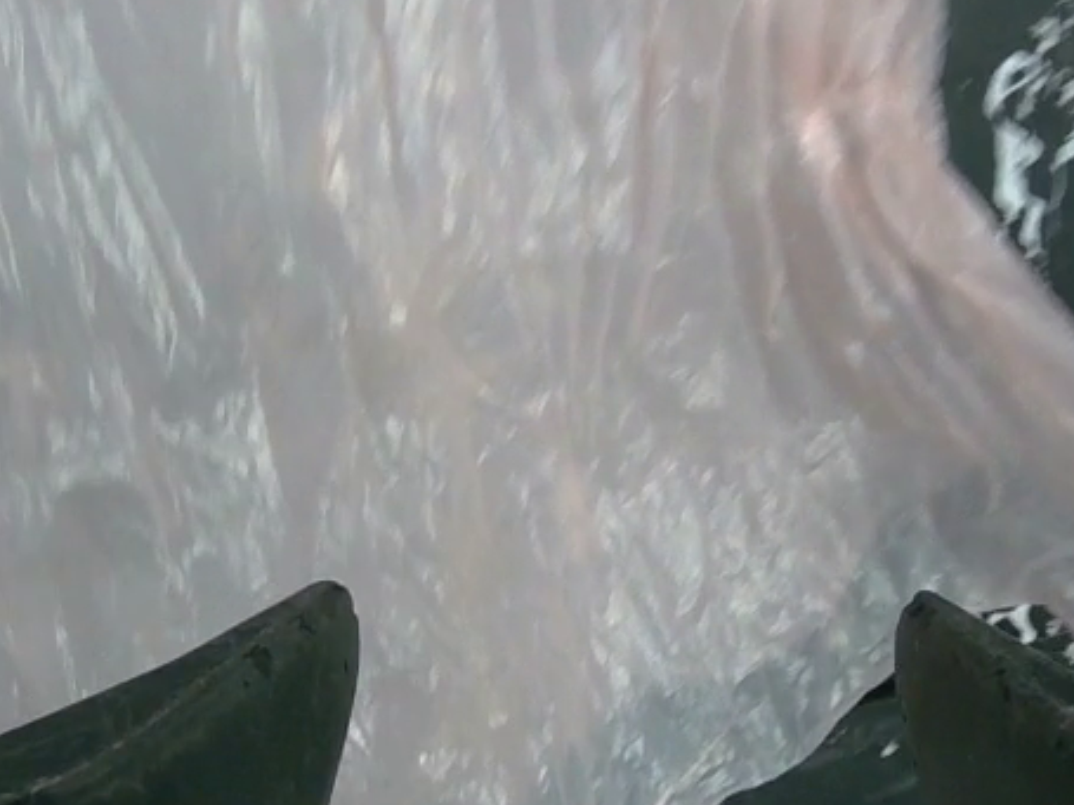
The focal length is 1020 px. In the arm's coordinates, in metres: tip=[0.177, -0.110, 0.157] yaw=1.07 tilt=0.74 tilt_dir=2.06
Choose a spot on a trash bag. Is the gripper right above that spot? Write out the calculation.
Trash bag: at (402, 249)
Going straight down, the gripper lands at: (393, 417)
Offset right in the image ≈ 0.006 m
Offset up in the image ≈ 0.043 m
Image right, in the arm's axes = (cos(yaw), sin(yaw)) = (cos(1.07), sin(1.07)) = (0.480, 0.877)
Image up, in the arm's axes = (-sin(yaw), cos(yaw)) = (-0.877, 0.480)
Move = offset right × image right + offset up × image up = 0.006 × (0.480, 0.877) + 0.043 × (-0.877, 0.480) = (-0.035, 0.026) m
Goal = tip + move = (0.177, -0.110) + (-0.035, 0.026) = (0.142, -0.084) m
Distance to move = √((-0.035)² + 0.026²) = 0.044 m
Lined up (within 0.02 m)? 0.044 ≥ 0.02, so no
